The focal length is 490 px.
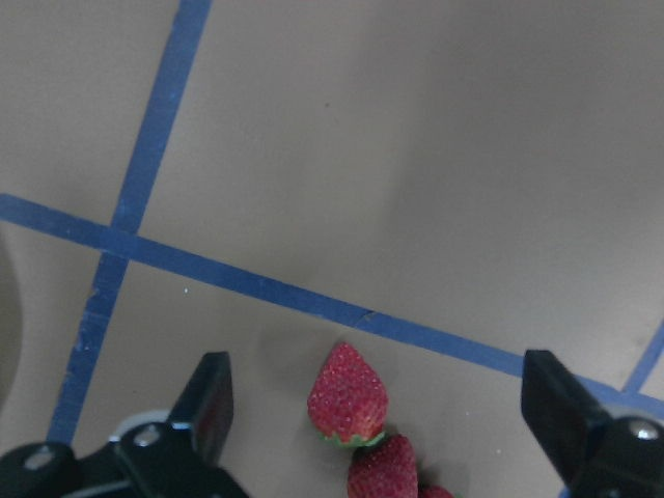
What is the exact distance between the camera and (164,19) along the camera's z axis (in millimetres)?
158

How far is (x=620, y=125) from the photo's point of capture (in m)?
0.193

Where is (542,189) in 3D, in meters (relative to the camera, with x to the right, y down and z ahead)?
(0.081, -0.023, 0.196)

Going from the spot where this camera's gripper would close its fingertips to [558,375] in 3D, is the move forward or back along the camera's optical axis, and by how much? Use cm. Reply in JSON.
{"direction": "back", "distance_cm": 3.2}

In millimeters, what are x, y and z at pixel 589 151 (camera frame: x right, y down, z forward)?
(100, -38, 194)

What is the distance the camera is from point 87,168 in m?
0.168

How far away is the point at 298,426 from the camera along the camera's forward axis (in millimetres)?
212

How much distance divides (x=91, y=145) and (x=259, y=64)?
6.4cm

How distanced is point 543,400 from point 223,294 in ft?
0.387

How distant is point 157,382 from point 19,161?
0.096 m

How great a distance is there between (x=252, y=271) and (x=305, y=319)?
0.029m

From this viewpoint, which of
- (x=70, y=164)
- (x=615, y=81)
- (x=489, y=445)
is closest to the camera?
(x=70, y=164)

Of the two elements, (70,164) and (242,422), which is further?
(242,422)

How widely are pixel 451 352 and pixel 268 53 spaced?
0.141 meters

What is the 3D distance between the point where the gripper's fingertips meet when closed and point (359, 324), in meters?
0.043

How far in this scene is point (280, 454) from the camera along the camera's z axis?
214mm

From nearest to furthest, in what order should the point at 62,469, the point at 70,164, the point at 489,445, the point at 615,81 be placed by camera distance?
the point at 62,469, the point at 70,164, the point at 615,81, the point at 489,445

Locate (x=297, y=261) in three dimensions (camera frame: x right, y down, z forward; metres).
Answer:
(-0.017, 0.006, 0.189)

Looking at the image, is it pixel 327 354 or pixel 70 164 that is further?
pixel 327 354

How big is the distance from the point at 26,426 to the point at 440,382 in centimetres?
17.1

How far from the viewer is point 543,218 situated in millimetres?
199

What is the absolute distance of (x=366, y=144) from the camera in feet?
0.590

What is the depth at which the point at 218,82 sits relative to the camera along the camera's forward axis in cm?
16.6

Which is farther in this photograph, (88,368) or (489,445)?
(489,445)

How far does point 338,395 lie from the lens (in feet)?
0.611

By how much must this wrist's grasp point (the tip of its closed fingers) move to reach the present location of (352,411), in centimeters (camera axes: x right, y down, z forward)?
(-0.7, 2.3, 2.5)

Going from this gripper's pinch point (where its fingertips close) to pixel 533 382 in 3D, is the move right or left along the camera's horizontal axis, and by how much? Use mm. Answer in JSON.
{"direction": "right", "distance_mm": 43}
